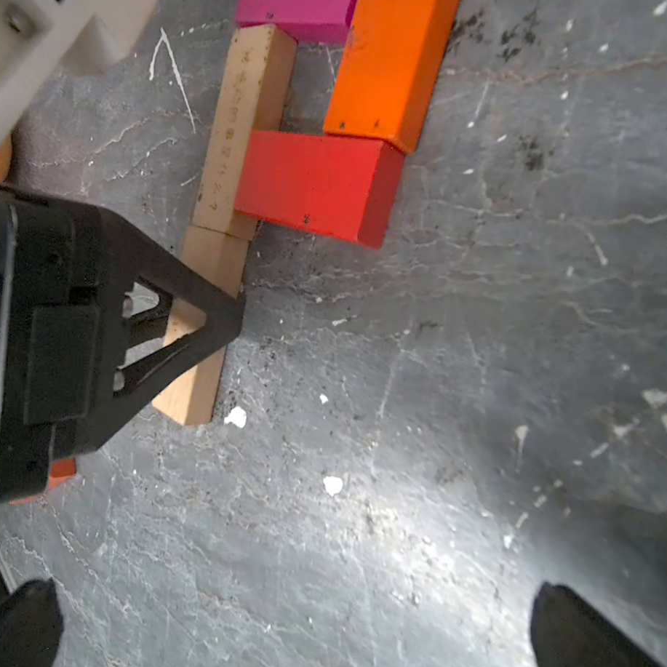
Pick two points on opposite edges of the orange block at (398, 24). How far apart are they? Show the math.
True span ≈ 3.1 cm
Edge pixels: (355, 12), (447, 38)
Span in the image = √((447 − 355)² + (38 − 12)²) = 96 px
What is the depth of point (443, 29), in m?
0.147
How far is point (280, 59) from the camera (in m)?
0.188
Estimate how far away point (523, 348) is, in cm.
13.2
